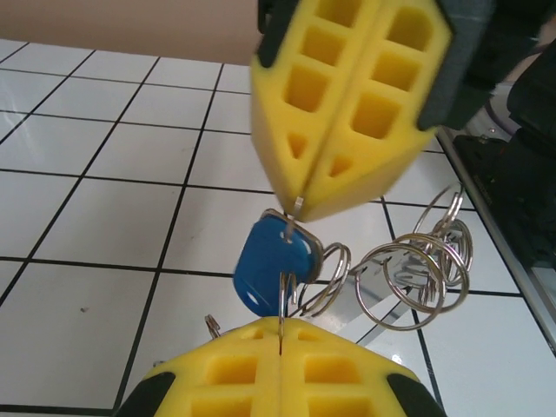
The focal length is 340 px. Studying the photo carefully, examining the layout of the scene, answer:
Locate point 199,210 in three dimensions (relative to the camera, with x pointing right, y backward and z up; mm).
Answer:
(-71, -317, 0)

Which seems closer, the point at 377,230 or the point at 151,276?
the point at 151,276

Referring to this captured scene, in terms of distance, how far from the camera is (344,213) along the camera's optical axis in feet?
1.093

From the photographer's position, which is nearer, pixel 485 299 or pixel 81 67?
pixel 485 299

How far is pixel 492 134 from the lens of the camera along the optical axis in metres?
0.465

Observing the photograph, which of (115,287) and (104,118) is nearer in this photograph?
(115,287)

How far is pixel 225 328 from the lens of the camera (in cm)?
24.1

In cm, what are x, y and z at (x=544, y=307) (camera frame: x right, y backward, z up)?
(21.9, -27.8, -7.9)

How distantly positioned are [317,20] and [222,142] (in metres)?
0.315

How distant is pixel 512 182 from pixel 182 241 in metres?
0.330

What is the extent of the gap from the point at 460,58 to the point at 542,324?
275 mm

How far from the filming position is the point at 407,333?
251 mm

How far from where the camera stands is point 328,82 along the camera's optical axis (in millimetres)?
87

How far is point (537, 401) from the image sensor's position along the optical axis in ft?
0.741

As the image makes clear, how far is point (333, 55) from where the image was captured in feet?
0.299

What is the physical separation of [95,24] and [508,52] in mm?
632

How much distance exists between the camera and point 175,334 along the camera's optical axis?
0.768ft

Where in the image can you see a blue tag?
(272, 265)
